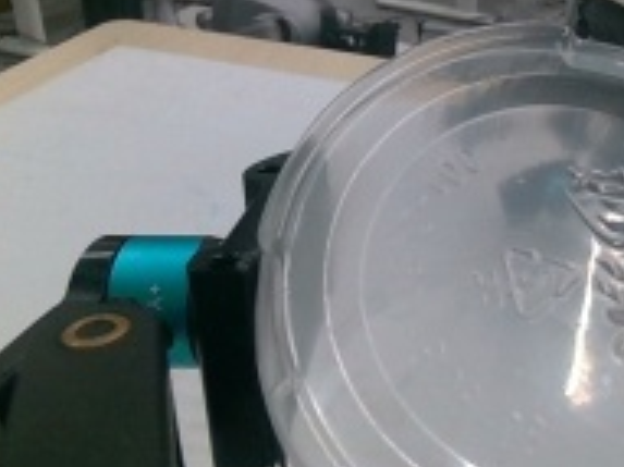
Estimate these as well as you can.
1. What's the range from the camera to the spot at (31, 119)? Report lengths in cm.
51.9 cm.
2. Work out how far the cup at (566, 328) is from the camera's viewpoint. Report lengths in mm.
81 mm.
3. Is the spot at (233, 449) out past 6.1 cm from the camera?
Yes.
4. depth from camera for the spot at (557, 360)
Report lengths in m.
0.080 m.
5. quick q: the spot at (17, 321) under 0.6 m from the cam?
Yes.
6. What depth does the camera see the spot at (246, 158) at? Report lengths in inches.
18.7 in.
